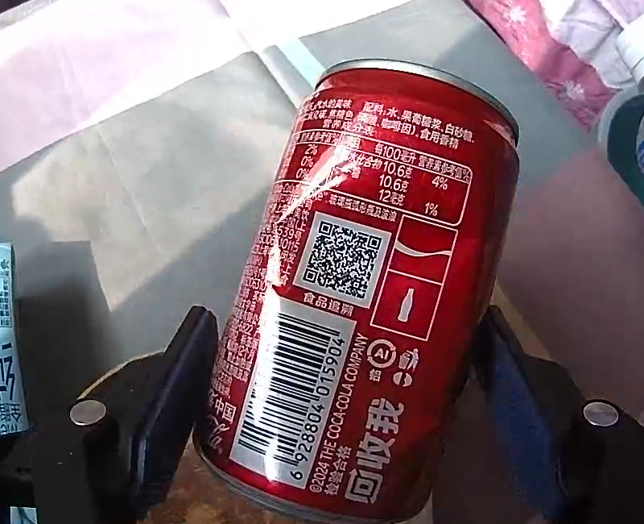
* **pixel [176, 149] camera distance:** 24.9 cm
* **camera distance difference pixel [96, 375] vs pixel [109, 489]:** 13.6 cm
* **proximity winner pixel [117, 135] vs pixel [272, 445]:** Pixel [272, 445]
